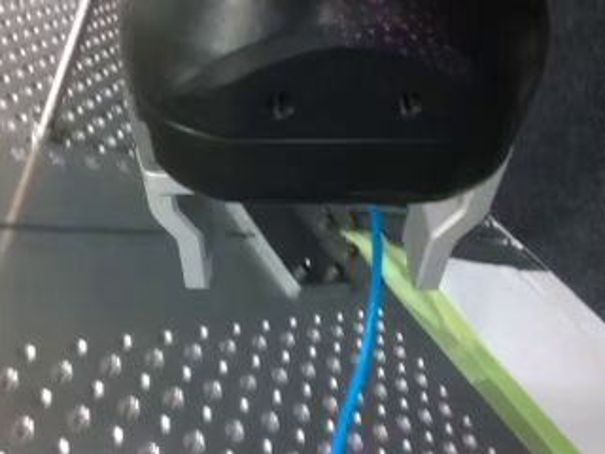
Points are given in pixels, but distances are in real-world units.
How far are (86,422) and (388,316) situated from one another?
21.5 centimetres

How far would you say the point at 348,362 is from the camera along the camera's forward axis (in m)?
0.308

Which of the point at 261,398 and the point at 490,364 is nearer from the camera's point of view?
the point at 261,398

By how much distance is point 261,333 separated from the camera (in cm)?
28.8

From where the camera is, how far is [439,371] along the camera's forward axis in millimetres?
350

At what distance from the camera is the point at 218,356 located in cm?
25.8

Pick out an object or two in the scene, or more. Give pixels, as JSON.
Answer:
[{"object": "blue cable", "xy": [367, 320]}]

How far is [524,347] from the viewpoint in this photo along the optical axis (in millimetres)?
445

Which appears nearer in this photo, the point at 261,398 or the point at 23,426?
the point at 23,426

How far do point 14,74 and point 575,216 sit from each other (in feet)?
1.846

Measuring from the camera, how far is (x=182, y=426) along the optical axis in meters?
0.219

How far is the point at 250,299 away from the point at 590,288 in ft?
1.505

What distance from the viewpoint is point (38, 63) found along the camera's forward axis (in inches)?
14.92

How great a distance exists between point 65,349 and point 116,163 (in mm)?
148

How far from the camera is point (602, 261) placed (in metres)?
0.621

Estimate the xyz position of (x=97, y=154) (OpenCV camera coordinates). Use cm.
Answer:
(-12.0, -4.3, 33.3)

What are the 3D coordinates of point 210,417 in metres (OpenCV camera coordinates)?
(-0.037, 0.077, 0.230)

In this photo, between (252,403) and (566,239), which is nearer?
(252,403)
